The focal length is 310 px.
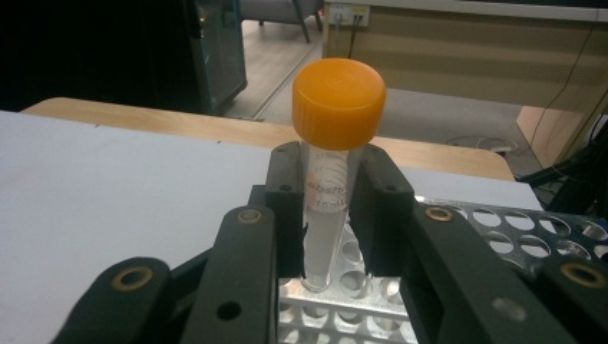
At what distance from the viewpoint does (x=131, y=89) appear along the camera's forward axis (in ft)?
4.466

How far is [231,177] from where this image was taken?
0.376 meters

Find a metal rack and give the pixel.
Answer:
(501, 230)

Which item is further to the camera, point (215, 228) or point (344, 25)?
point (344, 25)

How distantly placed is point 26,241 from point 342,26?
1.333 metres

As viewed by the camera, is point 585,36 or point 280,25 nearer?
point 585,36

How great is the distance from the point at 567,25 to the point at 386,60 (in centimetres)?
65.3

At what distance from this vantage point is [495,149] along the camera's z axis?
1705 millimetres

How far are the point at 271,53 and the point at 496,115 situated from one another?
6.428ft

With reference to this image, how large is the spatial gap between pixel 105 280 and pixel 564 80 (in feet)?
5.364

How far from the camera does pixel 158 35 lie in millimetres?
1302

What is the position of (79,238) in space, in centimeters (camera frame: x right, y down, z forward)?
(-21.6, 6.5, 29.8)

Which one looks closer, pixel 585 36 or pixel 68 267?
pixel 68 267

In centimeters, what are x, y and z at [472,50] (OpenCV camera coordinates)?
(69.2, -49.6, 126.9)

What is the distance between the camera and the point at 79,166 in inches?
15.23

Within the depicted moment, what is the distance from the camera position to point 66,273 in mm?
268

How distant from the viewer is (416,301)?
72 millimetres

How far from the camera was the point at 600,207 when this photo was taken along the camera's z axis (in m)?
1.133
